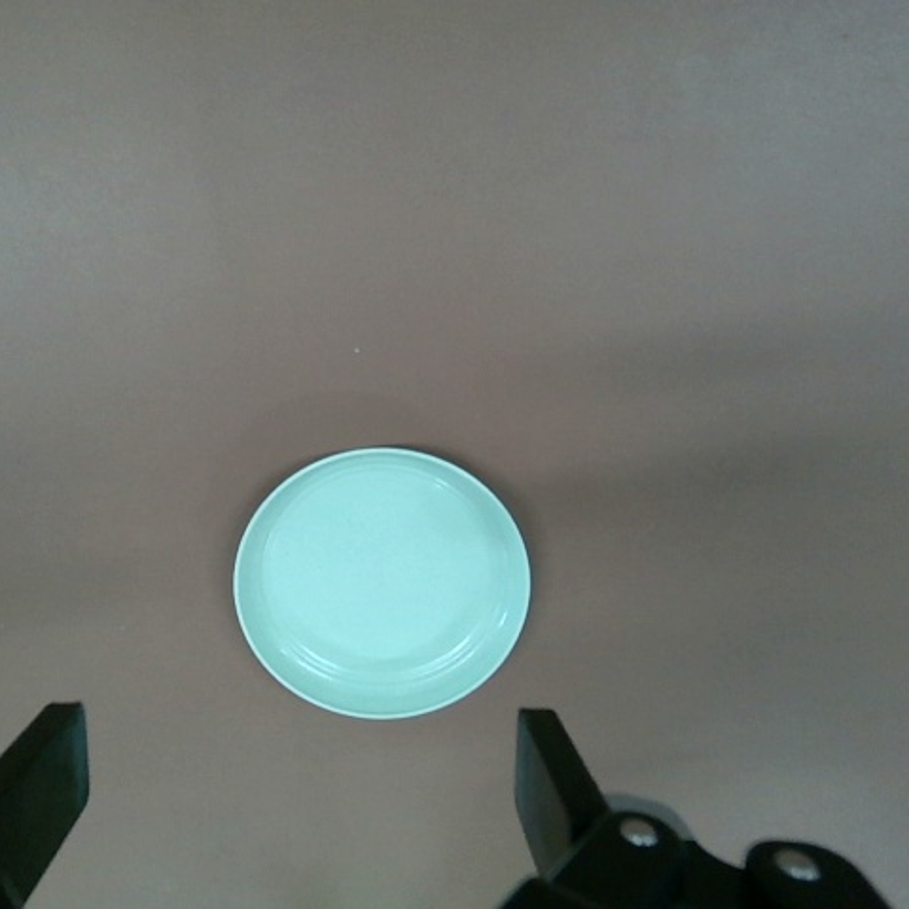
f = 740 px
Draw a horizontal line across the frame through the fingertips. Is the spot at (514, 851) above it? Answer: No.
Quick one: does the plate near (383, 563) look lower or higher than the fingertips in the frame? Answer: Higher.
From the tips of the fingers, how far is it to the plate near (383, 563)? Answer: 34.4 centimetres.
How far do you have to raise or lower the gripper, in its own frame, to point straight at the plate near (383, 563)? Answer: Down: 5.3 centimetres.
